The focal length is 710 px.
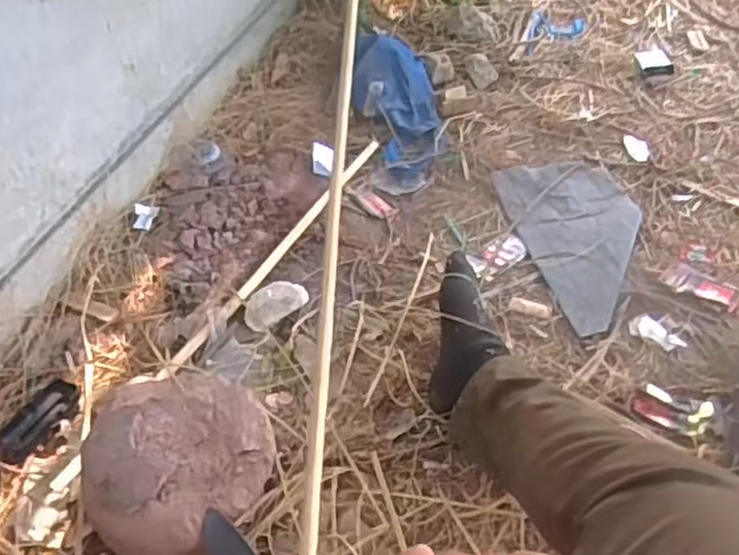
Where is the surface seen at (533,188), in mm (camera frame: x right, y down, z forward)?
(280, -152, 1216)

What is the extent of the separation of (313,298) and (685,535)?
0.67 metres

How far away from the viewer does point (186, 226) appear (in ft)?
3.82

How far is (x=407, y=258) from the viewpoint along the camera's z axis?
1124 millimetres

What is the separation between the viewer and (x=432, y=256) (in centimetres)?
112.2

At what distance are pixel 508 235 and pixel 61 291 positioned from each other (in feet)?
2.27

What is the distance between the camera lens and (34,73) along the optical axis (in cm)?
93.2

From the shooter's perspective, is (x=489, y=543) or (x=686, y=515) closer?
(x=686, y=515)

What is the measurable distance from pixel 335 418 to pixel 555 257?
0.42 meters

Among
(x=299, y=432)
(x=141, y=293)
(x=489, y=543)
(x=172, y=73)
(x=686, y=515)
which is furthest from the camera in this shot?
(x=172, y=73)

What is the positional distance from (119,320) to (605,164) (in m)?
0.84

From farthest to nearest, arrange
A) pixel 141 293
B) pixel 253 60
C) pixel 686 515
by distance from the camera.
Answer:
pixel 253 60
pixel 141 293
pixel 686 515

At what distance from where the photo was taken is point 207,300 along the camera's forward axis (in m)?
1.06

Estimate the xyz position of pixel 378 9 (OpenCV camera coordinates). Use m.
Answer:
(0.021, -0.597, 1.589)

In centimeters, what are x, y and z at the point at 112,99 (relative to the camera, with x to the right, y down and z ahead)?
(-39.2, -27.2, 109.2)

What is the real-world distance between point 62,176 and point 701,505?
909 mm

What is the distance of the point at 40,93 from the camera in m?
0.95

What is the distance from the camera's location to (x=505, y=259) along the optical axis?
1113mm

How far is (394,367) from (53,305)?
1.651ft

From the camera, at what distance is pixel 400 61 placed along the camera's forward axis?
1.38 m

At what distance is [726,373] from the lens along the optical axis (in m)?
0.92

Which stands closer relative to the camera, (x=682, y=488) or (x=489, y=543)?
(x=682, y=488)

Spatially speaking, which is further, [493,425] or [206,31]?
[206,31]
